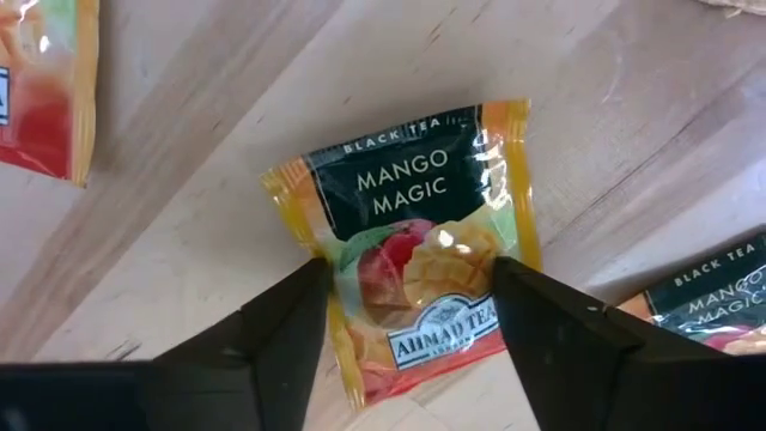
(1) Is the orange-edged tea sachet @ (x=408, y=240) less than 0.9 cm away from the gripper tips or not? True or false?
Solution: False
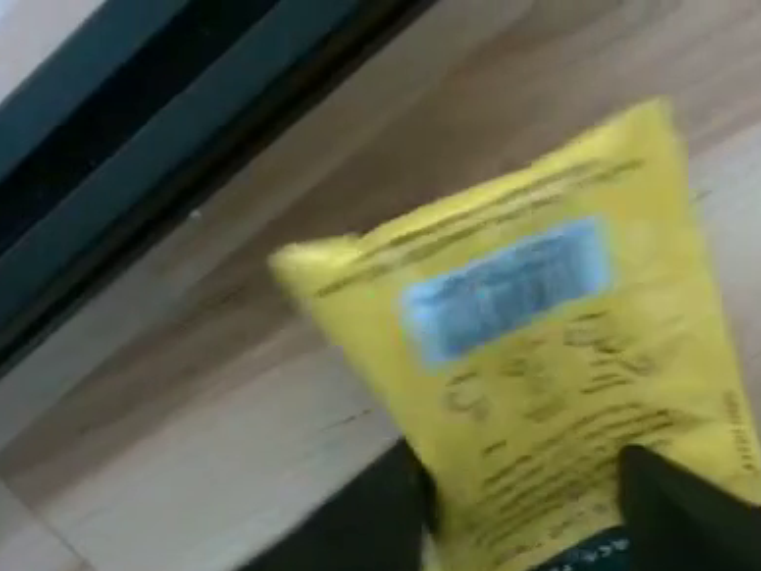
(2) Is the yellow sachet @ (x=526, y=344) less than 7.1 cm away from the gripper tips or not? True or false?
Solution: True
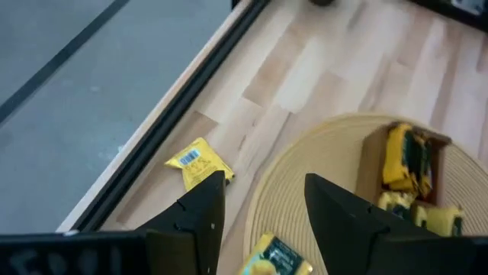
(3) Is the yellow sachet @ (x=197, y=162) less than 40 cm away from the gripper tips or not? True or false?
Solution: True
